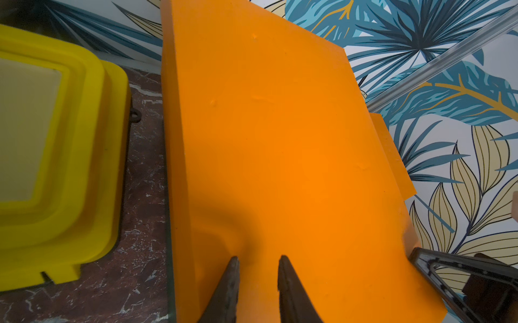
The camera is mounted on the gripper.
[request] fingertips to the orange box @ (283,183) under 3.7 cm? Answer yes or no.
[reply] No.
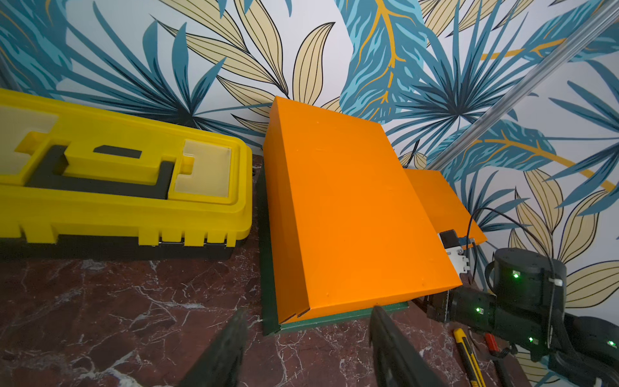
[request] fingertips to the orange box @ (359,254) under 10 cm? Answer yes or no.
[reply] No.
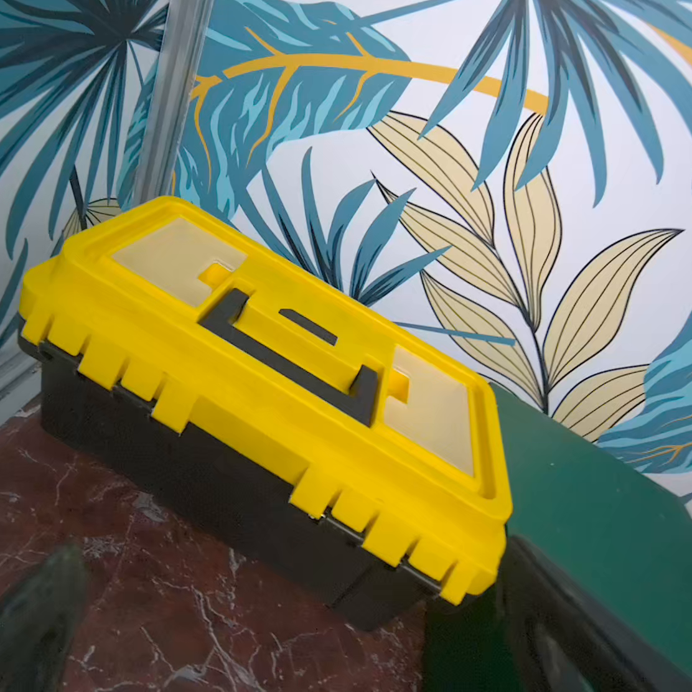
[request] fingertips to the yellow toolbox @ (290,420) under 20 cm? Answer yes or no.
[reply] Yes.
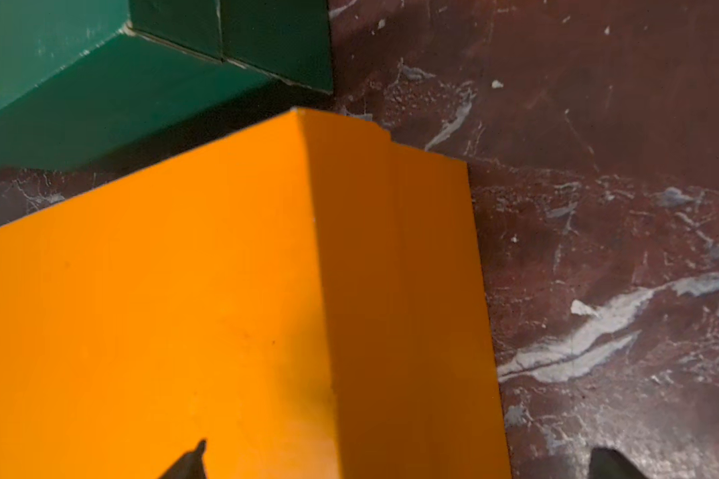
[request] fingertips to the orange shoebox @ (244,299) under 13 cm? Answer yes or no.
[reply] Yes.
